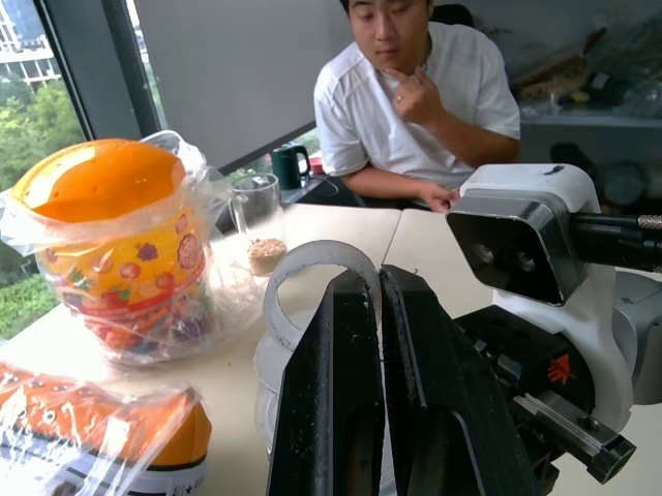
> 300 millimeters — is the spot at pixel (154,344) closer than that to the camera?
no
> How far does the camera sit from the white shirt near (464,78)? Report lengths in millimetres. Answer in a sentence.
I'd estimate 907 millimeters.
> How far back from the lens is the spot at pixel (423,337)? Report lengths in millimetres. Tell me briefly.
70 millimeters, roughly.
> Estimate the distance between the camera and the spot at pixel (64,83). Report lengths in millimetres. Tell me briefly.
Approximately 951 millimeters.
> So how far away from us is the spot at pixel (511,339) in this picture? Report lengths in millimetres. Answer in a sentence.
The camera is 142 millimeters from the spot at pixel (511,339).
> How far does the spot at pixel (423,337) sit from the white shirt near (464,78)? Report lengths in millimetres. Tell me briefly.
Around 972 millimeters, point to point.
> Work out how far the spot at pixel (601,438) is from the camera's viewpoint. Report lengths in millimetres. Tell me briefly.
Roughly 116 millimeters from the viewpoint.
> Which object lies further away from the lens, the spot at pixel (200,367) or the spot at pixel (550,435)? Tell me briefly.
The spot at pixel (200,367), I'd say.
